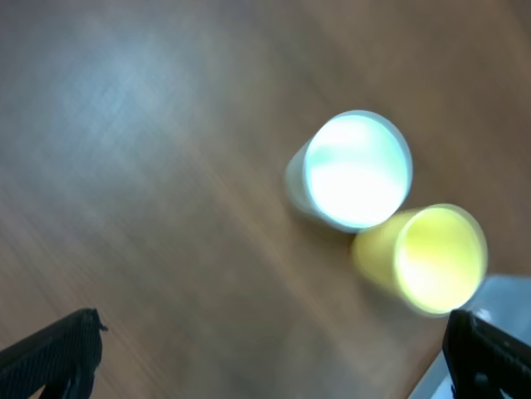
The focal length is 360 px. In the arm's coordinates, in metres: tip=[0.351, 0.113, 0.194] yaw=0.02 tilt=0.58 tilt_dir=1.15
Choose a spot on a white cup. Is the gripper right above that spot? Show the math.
White cup: at (349, 170)
Spot straight below the gripper: (203, 255)
Error right in the picture ≈ 0.104 m
Error up in the picture ≈ 0.069 m
Picture right, in the arm's axes = (cos(yaw), sin(yaw)) = (cos(0.02), sin(0.02)) = (1.000, 0.020)
Picture up, in the arm's axes = (-sin(yaw), cos(yaw)) = (-0.020, 1.000)
Move = error right × picture right + error up × picture up = 0.104 × (1.000, 0.020) + 0.069 × (-0.020, 1.000) = (0.103, 0.071) m
New position = tip + move = (0.351, 0.113) + (0.103, 0.071) = (0.454, 0.184) m
Distance to move = √(0.103² + 0.071²) = 0.125 m
Lined up (within 0.02 m)? 0.125 ≥ 0.02, so no
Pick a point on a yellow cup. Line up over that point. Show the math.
Yellow cup: at (420, 255)
Spot straight below the gripper: (203, 255)
Error right in the picture ≈ 0.184 m
Error up in the picture ≈ 0.000 m
Picture right, in the arm's axes = (cos(yaw), sin(yaw)) = (cos(0.02), sin(0.02)) = (1.000, 0.020)
Picture up, in the arm's axes = (-sin(yaw), cos(yaw)) = (-0.020, 1.000)
Move = error right × picture right + error up × picture up = 0.184 × (1.000, 0.020) + 0.000 × (-0.020, 1.000) = (0.184, 0.004) m
New position = tip + move = (0.351, 0.113) + (0.184, 0.004) = (0.535, 0.117) m
Distance to move = √(0.184² + 0.004²) = 0.184 m
Lined up before the move (within 0.02 m)? 0.184 ≥ 0.02, so no
